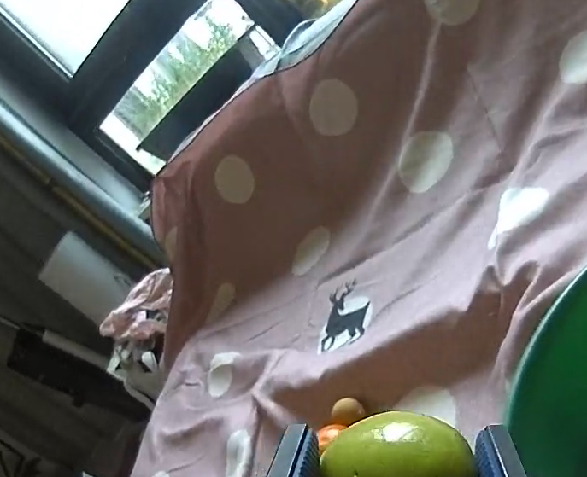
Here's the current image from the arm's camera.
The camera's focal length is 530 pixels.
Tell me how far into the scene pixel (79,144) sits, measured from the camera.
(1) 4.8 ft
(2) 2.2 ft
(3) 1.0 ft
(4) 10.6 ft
(1)
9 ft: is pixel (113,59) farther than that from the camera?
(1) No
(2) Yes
(1)
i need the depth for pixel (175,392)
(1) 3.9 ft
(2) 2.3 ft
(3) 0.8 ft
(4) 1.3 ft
(2)
